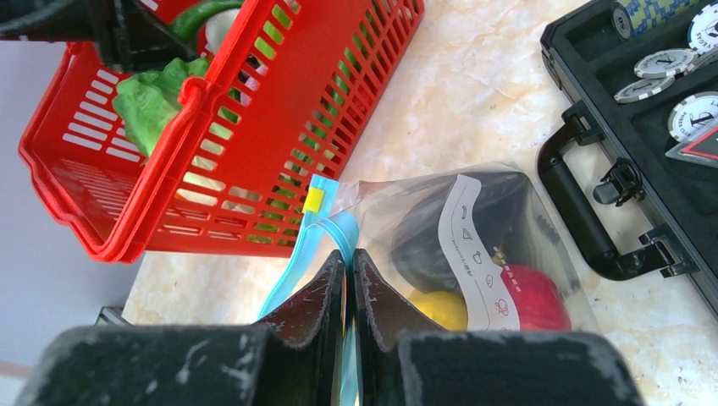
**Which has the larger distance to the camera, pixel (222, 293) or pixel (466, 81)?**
pixel (222, 293)

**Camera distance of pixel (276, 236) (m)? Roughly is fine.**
0.42

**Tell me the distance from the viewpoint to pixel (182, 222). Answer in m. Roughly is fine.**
0.31

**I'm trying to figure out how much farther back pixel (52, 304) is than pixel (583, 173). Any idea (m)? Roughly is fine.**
0.28

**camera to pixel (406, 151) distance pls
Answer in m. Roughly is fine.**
0.45

